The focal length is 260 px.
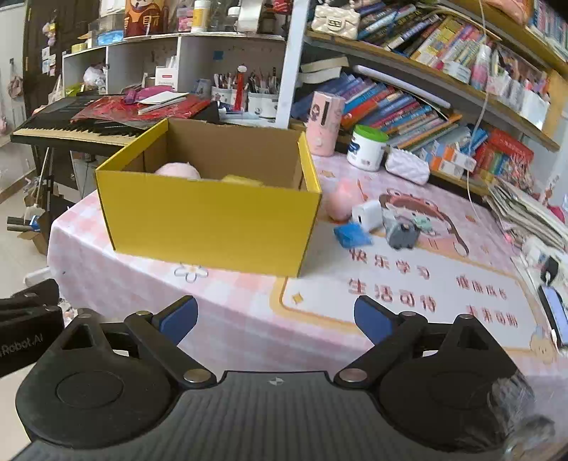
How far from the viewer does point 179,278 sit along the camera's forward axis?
28.5 cm

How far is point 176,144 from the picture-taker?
1.358 feet

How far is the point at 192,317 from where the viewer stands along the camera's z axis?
119mm

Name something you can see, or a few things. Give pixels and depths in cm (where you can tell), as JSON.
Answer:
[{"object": "pink checked table", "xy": [249, 319], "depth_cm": 26.8}, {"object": "pink soft toy", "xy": [178, 170]}]

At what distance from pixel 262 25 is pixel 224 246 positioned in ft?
2.401

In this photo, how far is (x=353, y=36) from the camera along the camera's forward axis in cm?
52.3

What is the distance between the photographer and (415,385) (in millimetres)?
49

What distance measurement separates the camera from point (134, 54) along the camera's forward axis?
2.828 feet

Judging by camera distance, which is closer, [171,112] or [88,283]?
[88,283]

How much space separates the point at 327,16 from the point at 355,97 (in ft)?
0.861

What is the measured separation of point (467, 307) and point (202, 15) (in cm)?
102.4

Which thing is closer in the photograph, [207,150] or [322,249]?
[322,249]

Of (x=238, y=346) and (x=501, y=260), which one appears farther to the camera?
(x=501, y=260)

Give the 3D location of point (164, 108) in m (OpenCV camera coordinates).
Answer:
(-0.312, -0.360, 0.640)

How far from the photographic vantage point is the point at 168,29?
71.1 centimetres

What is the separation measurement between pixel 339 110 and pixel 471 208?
46.6cm

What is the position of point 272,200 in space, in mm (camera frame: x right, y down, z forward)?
(-2, -33, 246)

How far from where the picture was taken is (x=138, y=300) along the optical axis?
324mm
